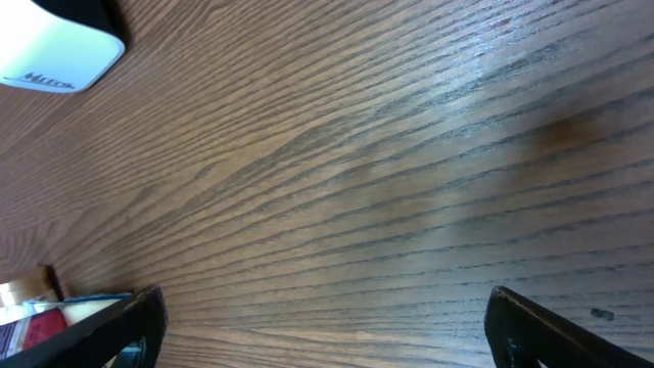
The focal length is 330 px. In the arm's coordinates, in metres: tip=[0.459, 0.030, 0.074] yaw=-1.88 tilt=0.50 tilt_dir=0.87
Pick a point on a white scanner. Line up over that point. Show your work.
White scanner: at (62, 46)
Going straight down, the gripper lands at: (397, 218)
Offset right in the picture ~ -0.210 m
Offset up in the picture ~ 0.089 m
Picture right, in the arm's axes = (cos(yaw), sin(yaw)) = (cos(-1.88), sin(-1.88)) = (-0.304, -0.953)
Picture up, in the arm's axes = (-sin(yaw), cos(yaw)) = (0.953, -0.304)
Move = offset right * picture right + offset up * picture up = -0.210 * (-0.304, -0.953) + 0.089 * (0.953, -0.304) = (0.149, 0.173) m
Goal = tip + move = (0.459, 0.030) + (0.149, 0.173) = (0.608, 0.203) m
Length of the move = sqrt(0.149**2 + 0.173**2) = 0.228 m
Lined up to begin with (within 0.02 m)? 0.228 >= 0.02, so no
